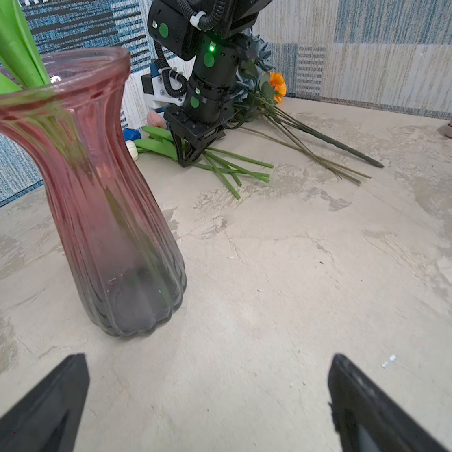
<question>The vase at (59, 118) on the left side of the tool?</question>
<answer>Yes</answer>
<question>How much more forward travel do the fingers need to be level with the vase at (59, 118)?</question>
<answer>About 8.8 cm, forward only.</answer>
